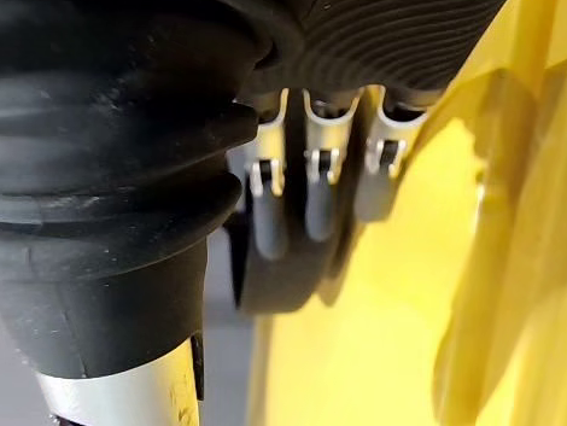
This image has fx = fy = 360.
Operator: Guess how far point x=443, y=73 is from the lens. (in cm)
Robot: Roughly 8.3 cm from the viewpoint.
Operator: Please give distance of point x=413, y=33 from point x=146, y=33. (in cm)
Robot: Roughly 5.0 cm.
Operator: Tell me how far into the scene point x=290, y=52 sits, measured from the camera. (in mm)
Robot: 65 mm.
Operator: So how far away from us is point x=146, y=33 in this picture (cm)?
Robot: Close to 4.2 cm.
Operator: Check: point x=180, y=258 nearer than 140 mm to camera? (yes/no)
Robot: Yes.
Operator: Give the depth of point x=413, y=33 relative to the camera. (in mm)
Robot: Roughly 69 mm from the viewpoint.
